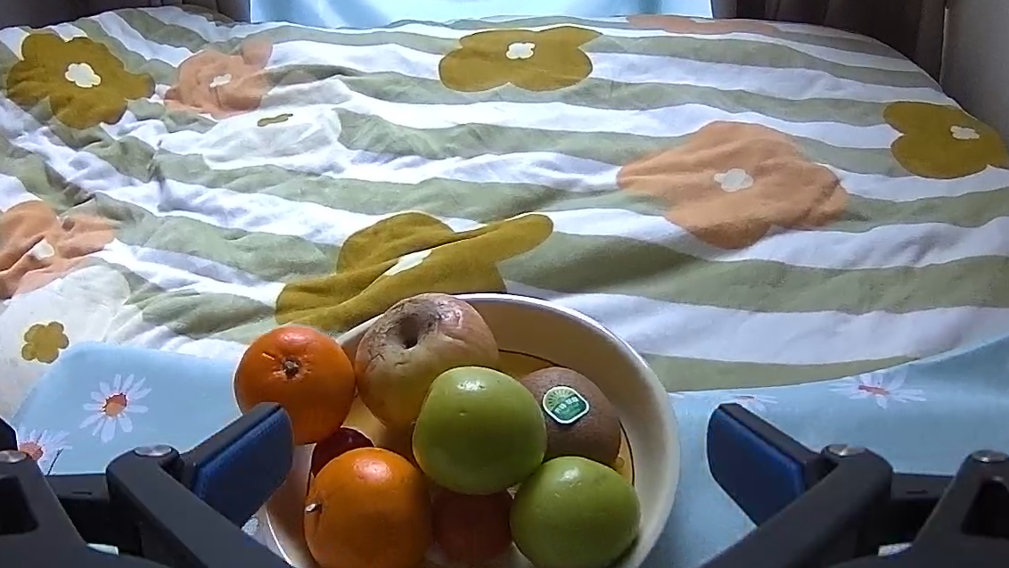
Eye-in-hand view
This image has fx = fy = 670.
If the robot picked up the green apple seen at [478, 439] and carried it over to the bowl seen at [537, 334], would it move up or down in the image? Up.
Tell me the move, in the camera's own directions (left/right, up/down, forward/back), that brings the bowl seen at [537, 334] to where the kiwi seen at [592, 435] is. 0.8 inches right, 1.5 inches down and 2.9 inches back.
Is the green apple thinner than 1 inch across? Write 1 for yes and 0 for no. 0
